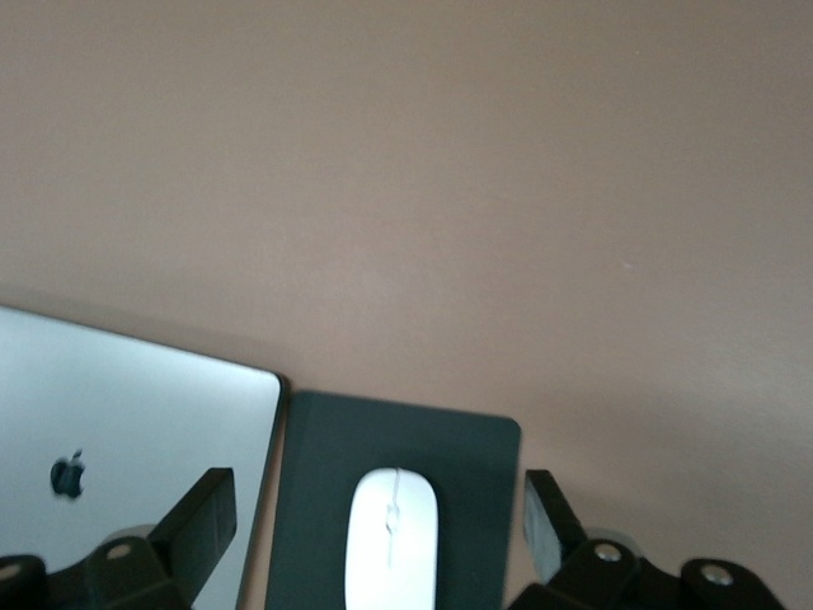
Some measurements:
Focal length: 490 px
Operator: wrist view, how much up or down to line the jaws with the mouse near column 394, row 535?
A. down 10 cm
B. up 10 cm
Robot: A
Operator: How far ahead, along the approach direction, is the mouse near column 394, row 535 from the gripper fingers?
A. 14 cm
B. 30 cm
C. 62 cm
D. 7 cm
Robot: A
